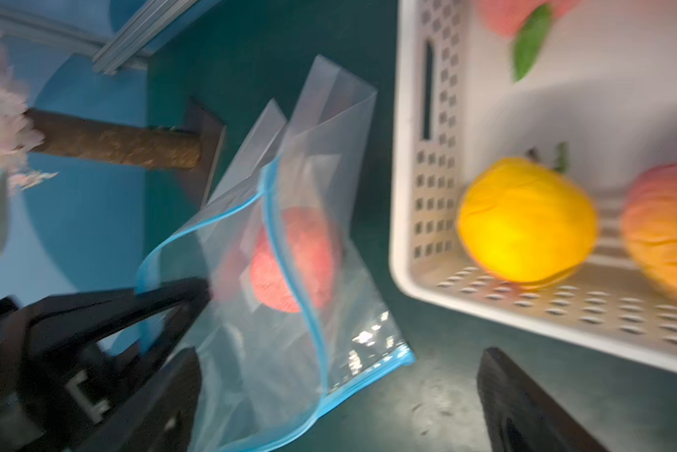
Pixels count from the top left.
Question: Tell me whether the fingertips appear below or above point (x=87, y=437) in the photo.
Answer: Above

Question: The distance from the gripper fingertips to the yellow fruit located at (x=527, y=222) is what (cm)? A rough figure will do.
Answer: 14 centimeters

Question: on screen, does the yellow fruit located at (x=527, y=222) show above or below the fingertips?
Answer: Above

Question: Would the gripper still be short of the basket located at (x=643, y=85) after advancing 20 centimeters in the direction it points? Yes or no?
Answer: No

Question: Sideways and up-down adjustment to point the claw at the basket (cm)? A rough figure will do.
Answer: Right by 19 centimeters, up by 5 centimeters

